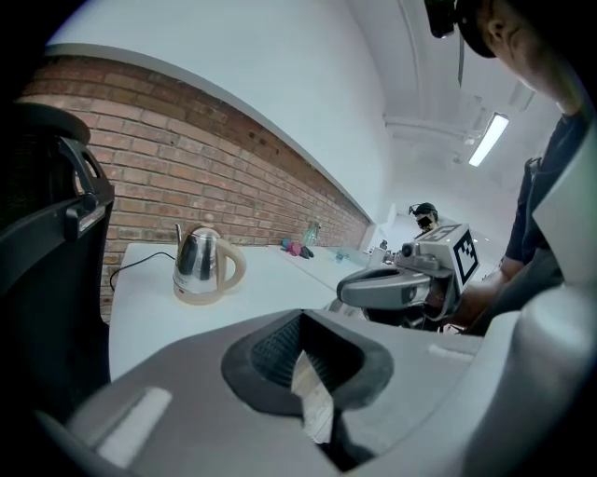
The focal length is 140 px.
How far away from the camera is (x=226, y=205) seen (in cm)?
68.8

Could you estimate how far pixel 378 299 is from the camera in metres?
0.135

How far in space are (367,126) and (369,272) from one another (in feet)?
6.183

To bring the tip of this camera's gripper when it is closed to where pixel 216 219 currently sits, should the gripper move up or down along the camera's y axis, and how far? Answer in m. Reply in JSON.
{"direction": "up", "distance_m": 0.155}

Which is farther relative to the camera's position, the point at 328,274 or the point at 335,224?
the point at 335,224

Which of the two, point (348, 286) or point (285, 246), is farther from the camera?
point (285, 246)

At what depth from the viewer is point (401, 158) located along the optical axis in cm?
279.7

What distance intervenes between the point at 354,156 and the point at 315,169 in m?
0.501

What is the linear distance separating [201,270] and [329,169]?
107.5 centimetres

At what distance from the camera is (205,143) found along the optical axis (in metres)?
0.488

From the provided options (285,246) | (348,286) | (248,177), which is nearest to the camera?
(348,286)

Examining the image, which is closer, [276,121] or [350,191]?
[276,121]

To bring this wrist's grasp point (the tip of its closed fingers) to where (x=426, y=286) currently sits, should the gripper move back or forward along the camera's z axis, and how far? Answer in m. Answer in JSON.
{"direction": "forward", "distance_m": 0.019}

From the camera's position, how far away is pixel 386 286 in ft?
0.439

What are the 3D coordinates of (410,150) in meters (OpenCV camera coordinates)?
(2.377, -1.936, 2.321)

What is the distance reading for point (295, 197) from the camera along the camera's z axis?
3.520 feet

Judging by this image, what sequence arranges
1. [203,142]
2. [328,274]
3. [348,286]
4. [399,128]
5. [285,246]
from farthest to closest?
1. [399,128]
2. [285,246]
3. [328,274]
4. [203,142]
5. [348,286]

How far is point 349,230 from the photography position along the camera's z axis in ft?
7.649

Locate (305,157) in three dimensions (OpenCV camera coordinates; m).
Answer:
(0.023, -0.566, 0.904)

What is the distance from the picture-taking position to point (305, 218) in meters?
1.267

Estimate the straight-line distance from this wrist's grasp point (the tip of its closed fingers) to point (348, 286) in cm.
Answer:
5.6

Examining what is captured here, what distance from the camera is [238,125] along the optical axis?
1.819ft

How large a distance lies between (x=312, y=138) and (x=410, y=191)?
11.040ft

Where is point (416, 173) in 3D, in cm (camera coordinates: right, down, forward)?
(278.1, -158.5, 269.0)

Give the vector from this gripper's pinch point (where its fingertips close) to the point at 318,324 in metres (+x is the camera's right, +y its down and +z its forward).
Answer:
(0.003, 0.006, -0.023)

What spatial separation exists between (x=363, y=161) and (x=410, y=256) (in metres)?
1.697

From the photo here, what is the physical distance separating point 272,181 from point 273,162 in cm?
11.8
